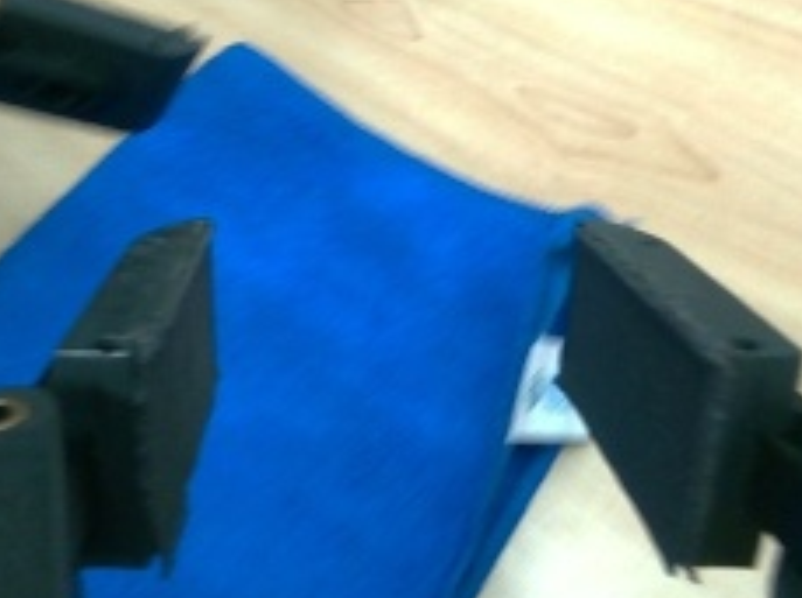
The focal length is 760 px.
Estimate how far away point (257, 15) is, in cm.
26.2
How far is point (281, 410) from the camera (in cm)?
18.3
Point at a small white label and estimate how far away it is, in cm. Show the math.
Location: (537, 400)
Edges: (546, 333), (546, 442)
Apparent size = 442 − 333 = 109 px
Physical size ≈ 2.6 cm
Depth = focal length × physical size ÷ apparent size = 760 × 2.6 ÷ 109 = 18.1 cm
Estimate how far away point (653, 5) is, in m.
0.248
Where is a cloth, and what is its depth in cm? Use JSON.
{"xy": [341, 316], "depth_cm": 19.6}
